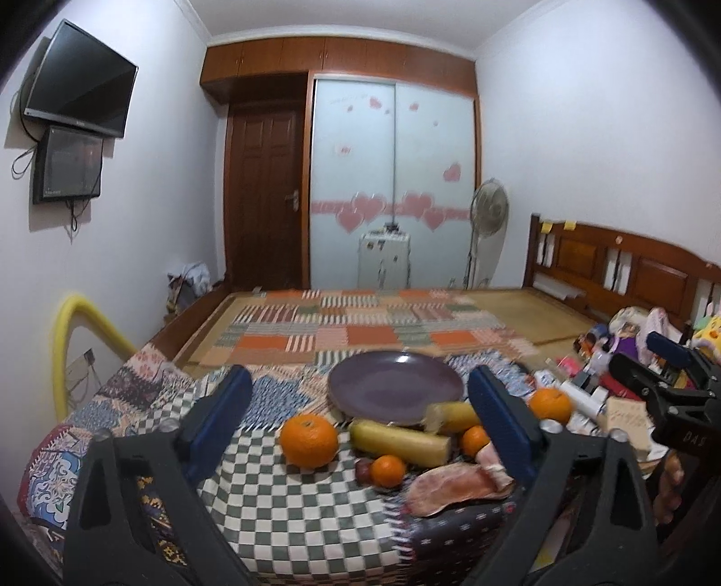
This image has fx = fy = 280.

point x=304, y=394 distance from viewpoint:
1.2 ft.
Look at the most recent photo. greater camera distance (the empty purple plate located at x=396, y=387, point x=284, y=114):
Point x=284, y=114.
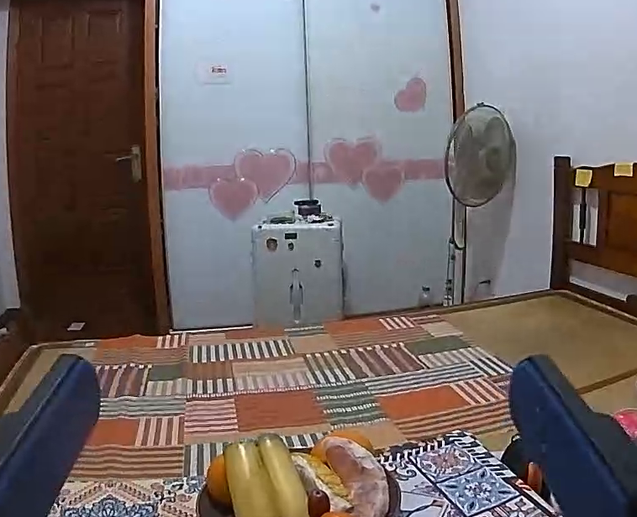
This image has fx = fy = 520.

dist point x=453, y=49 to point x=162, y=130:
5.0 ft.
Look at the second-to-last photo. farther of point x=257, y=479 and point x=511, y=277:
Point x=511, y=277.
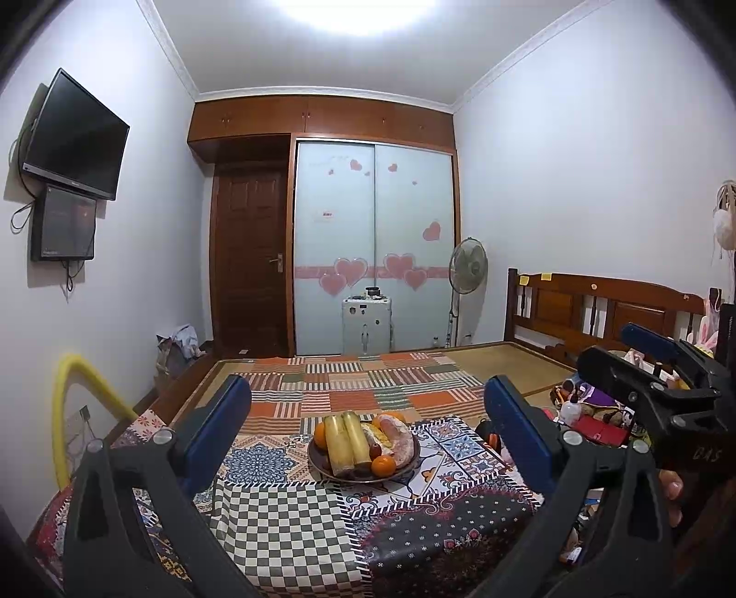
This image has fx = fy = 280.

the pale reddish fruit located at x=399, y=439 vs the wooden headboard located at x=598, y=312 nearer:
The pale reddish fruit.
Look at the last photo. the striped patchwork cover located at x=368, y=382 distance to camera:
4.0 ft.
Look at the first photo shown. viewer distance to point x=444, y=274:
7.9 ft.
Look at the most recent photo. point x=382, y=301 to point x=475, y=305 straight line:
2.7 ft.
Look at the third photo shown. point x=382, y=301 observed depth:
6.7 ft.
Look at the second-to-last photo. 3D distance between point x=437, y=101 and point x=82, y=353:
6.5 ft.
